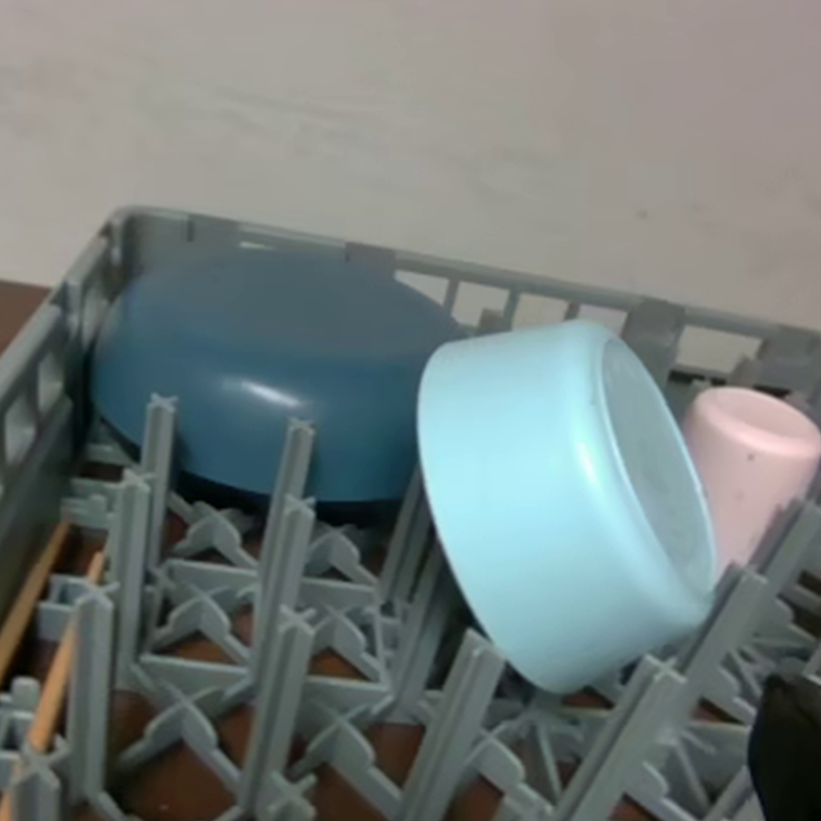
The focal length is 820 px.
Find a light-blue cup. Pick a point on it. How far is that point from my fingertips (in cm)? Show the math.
Where the fingertips would meet: at (335, 749), depth: about 9.5 cm
Light-blue cup: at (560, 479), depth: about 21.1 cm
Forward = object depth - fingertip depth = 21.1 - 9.5 = 11.6 cm
Right of the fingertips: about 5.8 cm
Down from the fingertips: about -2.7 cm
Distance = sqrt(forward^2 + right^2 + down^2) = sqrt(11.6^2 + 5.8^2 + (-2.7)^2) = 13.2 cm
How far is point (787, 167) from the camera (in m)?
0.57
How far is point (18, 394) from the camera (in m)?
0.29
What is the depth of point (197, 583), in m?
0.34
